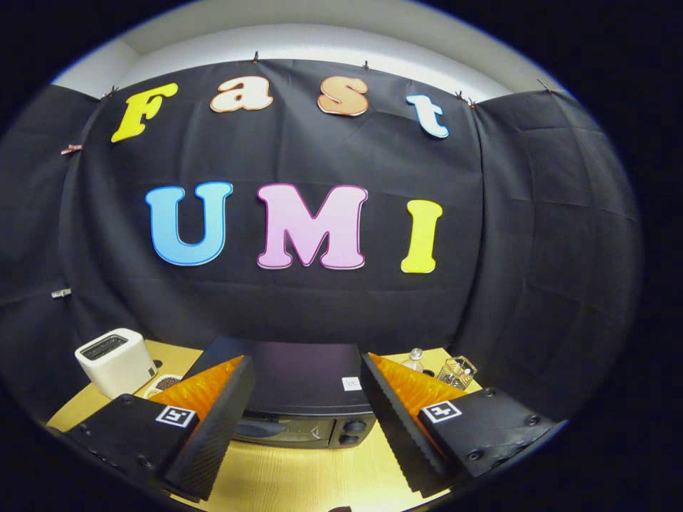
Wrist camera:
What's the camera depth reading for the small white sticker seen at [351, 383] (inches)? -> 12.6 in
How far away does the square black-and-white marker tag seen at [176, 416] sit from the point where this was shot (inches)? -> 1.9 in
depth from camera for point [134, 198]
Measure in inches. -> 24.8 in
